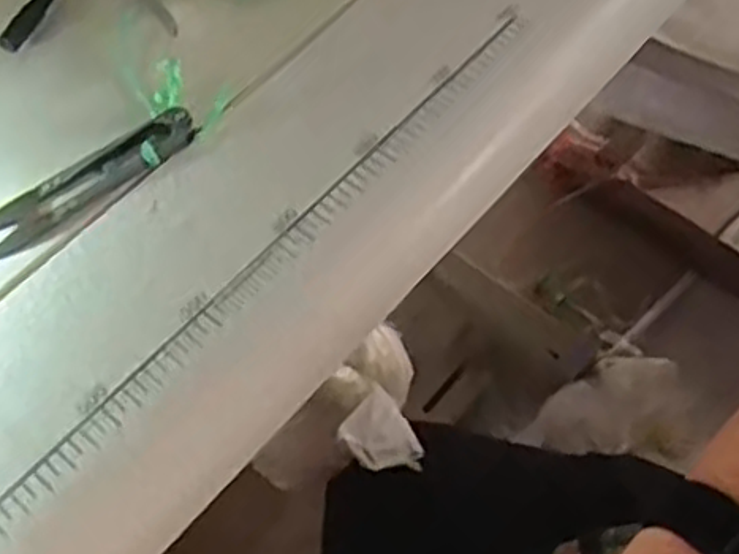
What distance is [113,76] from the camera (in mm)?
425

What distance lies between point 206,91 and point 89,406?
143 mm

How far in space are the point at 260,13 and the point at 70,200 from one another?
0.125 metres

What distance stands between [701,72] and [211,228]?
0.372 m

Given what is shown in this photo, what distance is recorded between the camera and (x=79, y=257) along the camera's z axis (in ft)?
1.248

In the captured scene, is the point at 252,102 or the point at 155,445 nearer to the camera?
the point at 155,445

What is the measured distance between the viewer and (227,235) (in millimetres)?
381

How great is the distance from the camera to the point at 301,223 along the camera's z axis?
14.96 inches

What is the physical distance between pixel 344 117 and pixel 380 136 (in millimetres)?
19

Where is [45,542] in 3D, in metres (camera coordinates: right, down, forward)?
(-0.108, 0.088, 0.327)

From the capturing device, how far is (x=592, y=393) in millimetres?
926

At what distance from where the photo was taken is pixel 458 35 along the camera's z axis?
0.425 metres

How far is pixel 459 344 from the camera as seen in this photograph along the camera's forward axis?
3.234 feet

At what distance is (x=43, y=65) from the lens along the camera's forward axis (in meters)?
0.433

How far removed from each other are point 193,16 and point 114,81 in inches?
1.89

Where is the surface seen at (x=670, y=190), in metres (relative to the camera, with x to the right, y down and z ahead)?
(0.338, -0.097, 1.063)

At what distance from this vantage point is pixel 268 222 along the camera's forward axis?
0.381m

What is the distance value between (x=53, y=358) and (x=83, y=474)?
48mm

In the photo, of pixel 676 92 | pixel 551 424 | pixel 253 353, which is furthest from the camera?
pixel 551 424

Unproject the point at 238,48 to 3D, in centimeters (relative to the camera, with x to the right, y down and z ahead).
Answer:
(-5.8, -10.2, 42.6)

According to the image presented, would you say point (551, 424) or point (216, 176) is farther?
point (551, 424)

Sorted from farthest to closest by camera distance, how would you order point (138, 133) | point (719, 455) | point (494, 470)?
1. point (494, 470)
2. point (138, 133)
3. point (719, 455)
